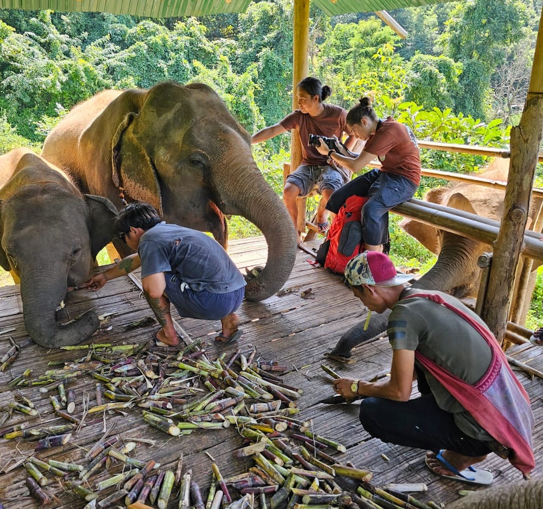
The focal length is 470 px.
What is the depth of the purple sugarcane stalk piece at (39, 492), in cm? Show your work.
Edge pixels: (26, 479), (48, 504)
Real span: about 15.3 cm
Span in the image = sqrt((48 - 26)^2 + (504 - 479)^2) = 33 px
Distance from the camera = focal length * real span / span in the image = 470 * 15.3 / 33 = 217.9 cm
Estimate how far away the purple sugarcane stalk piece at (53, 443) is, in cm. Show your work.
Edge pixels: (35, 445), (70, 437)
Real span: about 19.0 cm
Span in the image = sqrt((70 - 35)^2 + (445 - 437)^2) = 36 px
Distance from the camera = focal length * real span / span in the image = 470 * 19.0 / 36 = 248.1 cm
